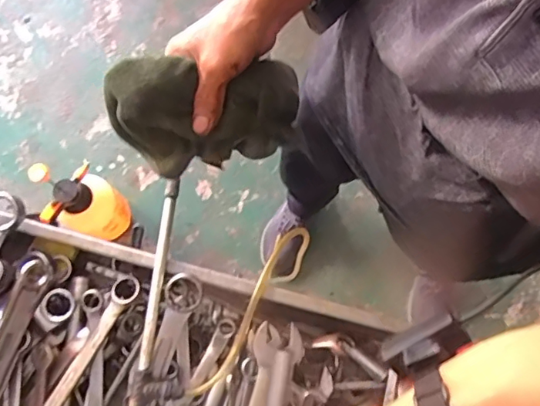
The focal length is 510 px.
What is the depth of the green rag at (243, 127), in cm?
45.0
